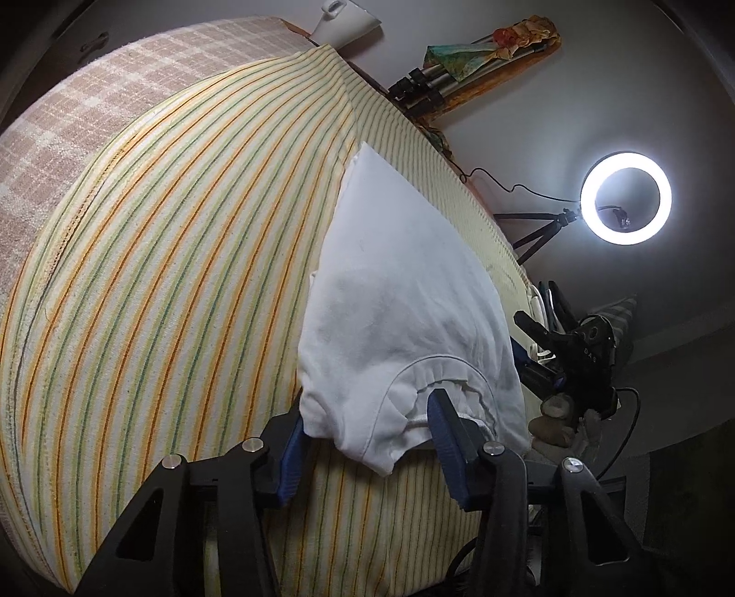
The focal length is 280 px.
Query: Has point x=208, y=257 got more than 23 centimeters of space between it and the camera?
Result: no
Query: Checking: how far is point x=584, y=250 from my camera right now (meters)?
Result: 0.647 meters
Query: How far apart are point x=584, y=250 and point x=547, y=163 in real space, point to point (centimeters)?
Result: 34.7 centimeters
